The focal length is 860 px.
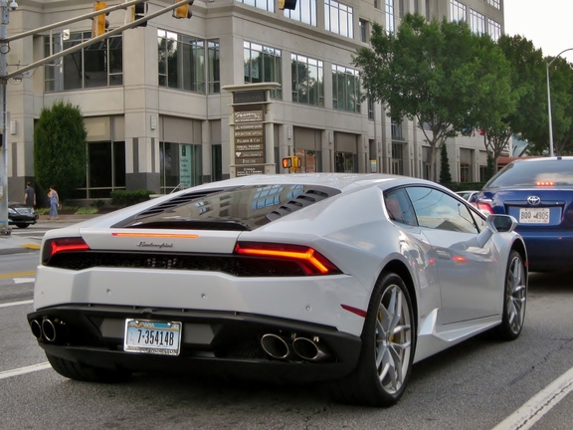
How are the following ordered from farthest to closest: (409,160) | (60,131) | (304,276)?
(409,160)
(60,131)
(304,276)

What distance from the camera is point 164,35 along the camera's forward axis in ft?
141

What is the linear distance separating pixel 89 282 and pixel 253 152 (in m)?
28.7

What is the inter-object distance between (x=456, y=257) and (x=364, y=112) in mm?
51749

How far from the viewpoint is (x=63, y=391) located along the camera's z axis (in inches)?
216

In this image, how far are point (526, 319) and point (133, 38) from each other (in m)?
35.7

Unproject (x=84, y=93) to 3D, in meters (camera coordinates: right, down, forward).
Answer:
(-10.13, -6.10, 42.87)

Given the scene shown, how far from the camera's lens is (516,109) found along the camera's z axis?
57074 millimetres

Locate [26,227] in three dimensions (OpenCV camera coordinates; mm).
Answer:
(-10487, 501, 34494)

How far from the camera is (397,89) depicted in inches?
1919

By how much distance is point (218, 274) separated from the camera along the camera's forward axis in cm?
460

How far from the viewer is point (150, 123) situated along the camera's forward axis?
41981 millimetres

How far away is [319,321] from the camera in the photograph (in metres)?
4.53

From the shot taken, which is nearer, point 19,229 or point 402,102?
point 19,229

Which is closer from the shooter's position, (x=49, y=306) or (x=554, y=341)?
(x=49, y=306)

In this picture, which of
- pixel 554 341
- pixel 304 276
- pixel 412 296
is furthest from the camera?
pixel 554 341

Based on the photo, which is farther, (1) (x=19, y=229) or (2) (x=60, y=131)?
(2) (x=60, y=131)

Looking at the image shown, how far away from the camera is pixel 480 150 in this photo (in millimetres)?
78858

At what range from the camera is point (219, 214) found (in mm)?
5237

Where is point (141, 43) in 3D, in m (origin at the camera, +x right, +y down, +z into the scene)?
(-7.00, -8.30, 41.48)

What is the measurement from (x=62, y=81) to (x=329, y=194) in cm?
4040

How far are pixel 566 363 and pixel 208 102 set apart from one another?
40237 mm

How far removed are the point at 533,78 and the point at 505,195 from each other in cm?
4996
